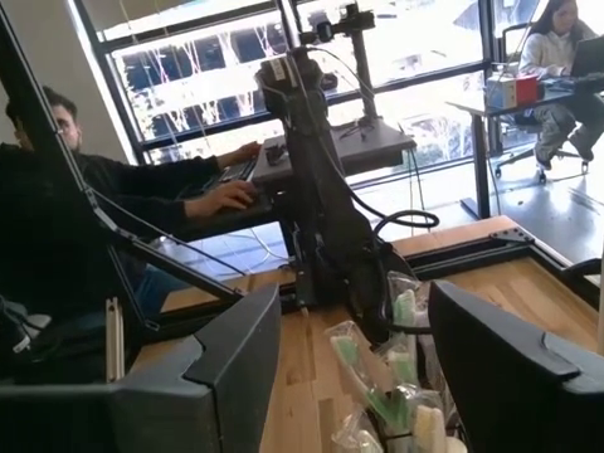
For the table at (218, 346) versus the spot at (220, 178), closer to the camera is the table at (218, 346).
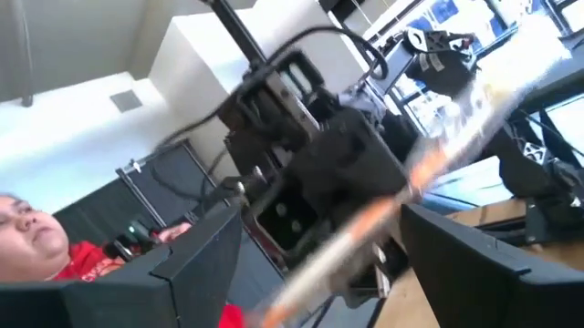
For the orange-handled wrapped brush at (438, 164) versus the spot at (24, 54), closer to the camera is the orange-handled wrapped brush at (438, 164).
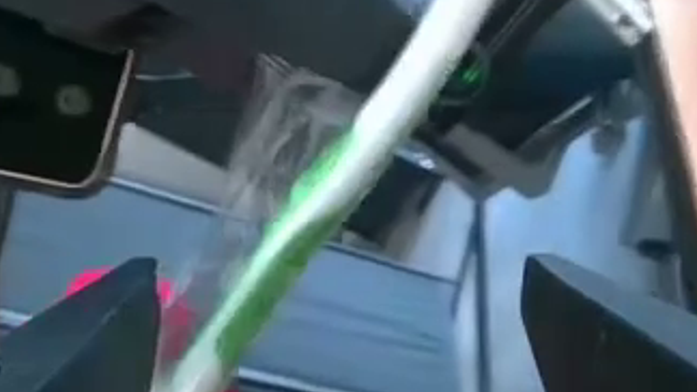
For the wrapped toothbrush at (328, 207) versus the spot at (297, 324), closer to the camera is the wrapped toothbrush at (328, 207).
